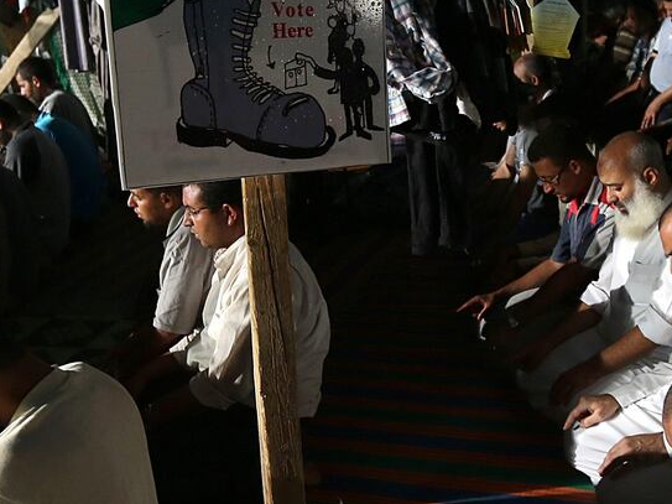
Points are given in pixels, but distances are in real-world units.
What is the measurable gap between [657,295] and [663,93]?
3.51 metres

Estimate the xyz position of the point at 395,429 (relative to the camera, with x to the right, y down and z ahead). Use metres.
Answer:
(0.26, 0.78, 3.89)

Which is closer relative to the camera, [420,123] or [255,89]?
[255,89]

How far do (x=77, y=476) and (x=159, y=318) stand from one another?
1881 millimetres

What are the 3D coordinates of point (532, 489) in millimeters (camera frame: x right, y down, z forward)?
(746, 901, 3372)

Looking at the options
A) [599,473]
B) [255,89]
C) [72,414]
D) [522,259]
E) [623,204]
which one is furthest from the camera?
[522,259]

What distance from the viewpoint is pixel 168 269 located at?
361cm

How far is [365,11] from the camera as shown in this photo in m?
2.31

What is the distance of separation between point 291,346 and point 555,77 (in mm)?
4283

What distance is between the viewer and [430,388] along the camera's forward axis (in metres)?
4.27

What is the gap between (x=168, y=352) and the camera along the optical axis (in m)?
3.62

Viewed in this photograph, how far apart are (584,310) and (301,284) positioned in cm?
147

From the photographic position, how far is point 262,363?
100 inches

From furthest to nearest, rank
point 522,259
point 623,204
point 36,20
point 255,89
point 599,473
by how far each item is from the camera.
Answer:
1. point 36,20
2. point 522,259
3. point 623,204
4. point 599,473
5. point 255,89

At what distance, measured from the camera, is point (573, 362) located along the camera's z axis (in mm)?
3900

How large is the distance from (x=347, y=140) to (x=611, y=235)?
2186mm

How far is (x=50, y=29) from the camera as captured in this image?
300 inches

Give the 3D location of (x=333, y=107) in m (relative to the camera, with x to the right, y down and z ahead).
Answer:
(-0.01, -0.38, 2.31)

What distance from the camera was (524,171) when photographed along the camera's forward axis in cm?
553

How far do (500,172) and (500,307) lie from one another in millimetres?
1922

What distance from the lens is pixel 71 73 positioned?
931 cm

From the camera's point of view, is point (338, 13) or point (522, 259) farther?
point (522, 259)

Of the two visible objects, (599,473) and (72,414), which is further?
(599,473)
